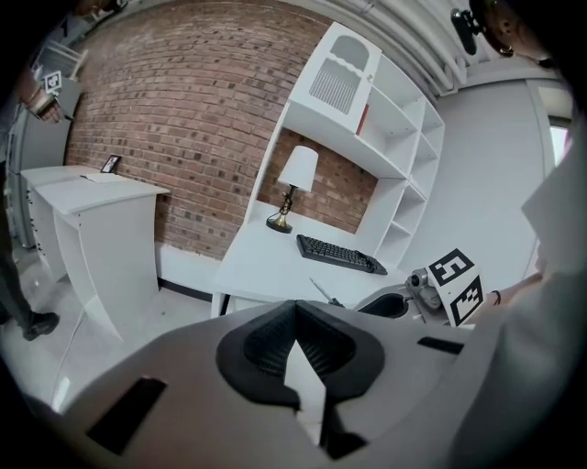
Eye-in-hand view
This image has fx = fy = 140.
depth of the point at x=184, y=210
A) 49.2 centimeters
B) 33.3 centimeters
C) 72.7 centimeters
C
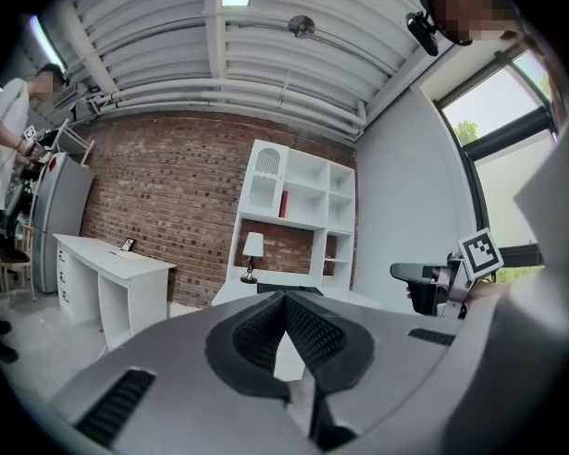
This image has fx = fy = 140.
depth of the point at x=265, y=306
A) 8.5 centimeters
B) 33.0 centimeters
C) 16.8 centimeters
A
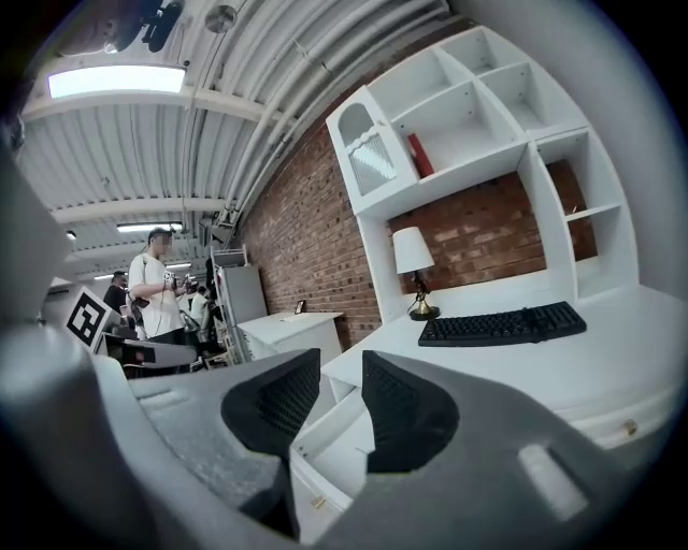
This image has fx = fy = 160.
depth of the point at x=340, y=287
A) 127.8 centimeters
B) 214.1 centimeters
A
